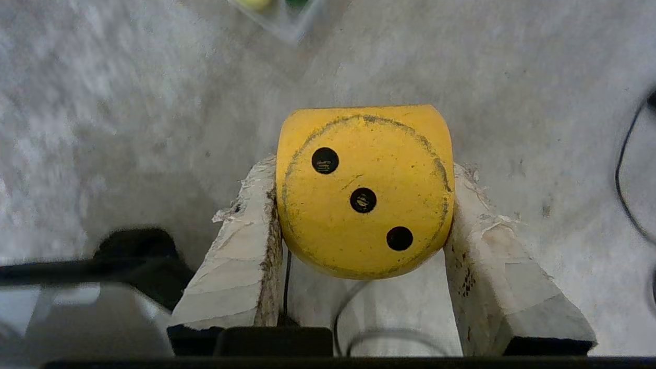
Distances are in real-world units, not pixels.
Input: Pixel (259, 142) to pixel (30, 25), how far?
Output: 39.9 centimeters.
Input: How far off is pixel (44, 251) from pixel (637, 259)?
Output: 99.2 centimeters.
Input: Estimate how far from the lens pixel (30, 25) is.
Output: 52.4 centimeters.
Input: What's the distance from my viewpoint to pixel (644, 273)?
Output: 53.5 centimeters.
Input: depth from camera for pixel (259, 142)
Output: 52.9 centimeters.
Input: From this vantage point, how far off is pixel (44, 251)?
Output: 57.7 centimeters.
